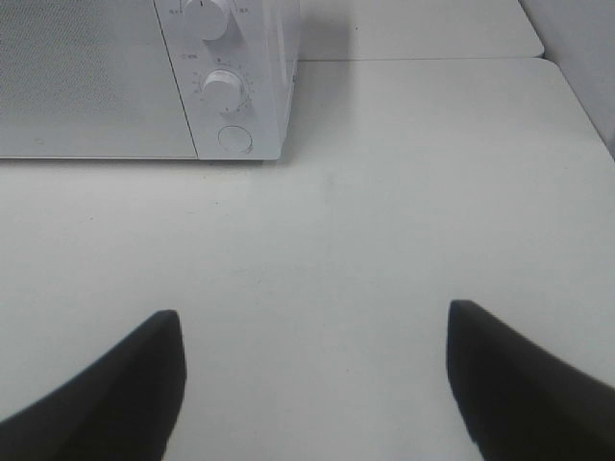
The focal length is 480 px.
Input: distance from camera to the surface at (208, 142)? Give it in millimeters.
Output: About 507mm.
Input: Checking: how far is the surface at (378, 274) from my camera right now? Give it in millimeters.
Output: About 439mm.
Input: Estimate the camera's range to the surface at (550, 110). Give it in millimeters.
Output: About 615mm.
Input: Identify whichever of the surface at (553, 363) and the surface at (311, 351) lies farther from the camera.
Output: The surface at (311, 351).
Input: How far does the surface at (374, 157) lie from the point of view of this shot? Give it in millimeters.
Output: About 552mm.
